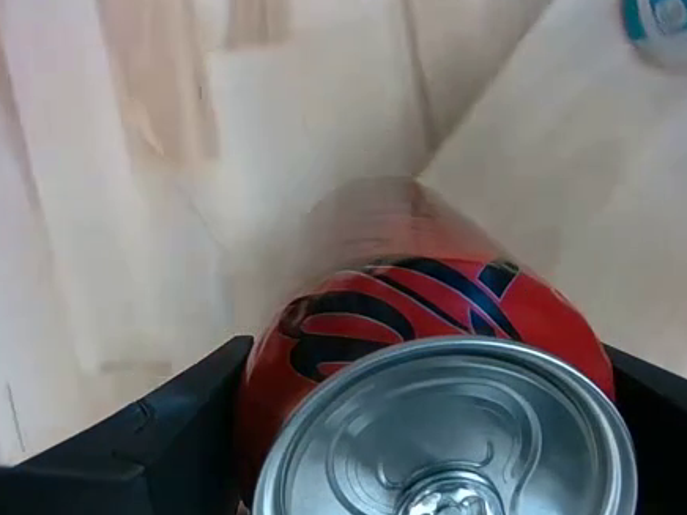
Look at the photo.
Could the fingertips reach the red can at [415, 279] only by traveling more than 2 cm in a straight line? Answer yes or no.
yes
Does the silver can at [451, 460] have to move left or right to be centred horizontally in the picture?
left
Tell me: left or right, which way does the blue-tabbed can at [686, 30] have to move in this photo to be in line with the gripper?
left
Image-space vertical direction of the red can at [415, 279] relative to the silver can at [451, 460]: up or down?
up
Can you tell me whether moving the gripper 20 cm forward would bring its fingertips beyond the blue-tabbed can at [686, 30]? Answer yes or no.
yes
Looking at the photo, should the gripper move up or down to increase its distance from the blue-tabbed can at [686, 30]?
down
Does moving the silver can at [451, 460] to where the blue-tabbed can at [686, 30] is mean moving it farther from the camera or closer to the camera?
farther
